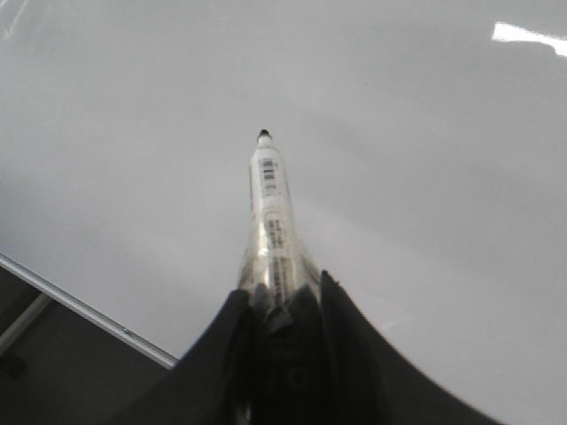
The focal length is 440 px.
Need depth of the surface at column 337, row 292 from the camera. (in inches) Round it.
The depth is 4 in.
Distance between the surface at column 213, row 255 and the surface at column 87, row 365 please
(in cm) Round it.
Roughly 99 cm in a straight line.
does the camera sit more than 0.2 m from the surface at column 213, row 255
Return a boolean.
True
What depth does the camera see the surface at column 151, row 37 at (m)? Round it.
The surface at column 151, row 37 sits about 0.33 m away.
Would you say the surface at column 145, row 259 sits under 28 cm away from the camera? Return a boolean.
False
